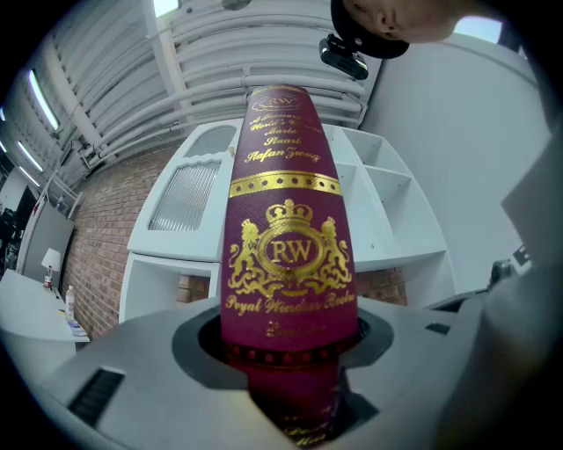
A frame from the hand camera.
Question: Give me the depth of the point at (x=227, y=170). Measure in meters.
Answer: 0.340

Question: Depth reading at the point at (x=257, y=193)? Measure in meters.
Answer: 0.063

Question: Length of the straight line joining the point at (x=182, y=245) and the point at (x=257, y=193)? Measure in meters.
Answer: 0.274

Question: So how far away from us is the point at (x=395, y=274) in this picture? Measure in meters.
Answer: 0.521

